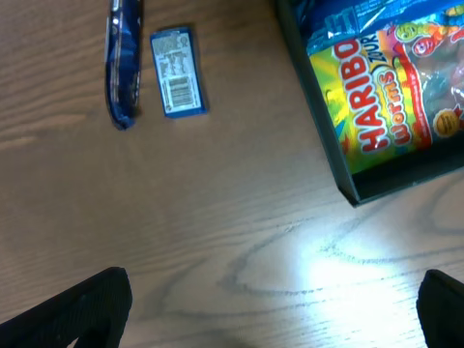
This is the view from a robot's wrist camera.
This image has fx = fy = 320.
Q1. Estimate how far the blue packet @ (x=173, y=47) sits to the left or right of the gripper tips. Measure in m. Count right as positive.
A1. -0.088

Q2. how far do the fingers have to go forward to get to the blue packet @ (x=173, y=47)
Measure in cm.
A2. 23.5

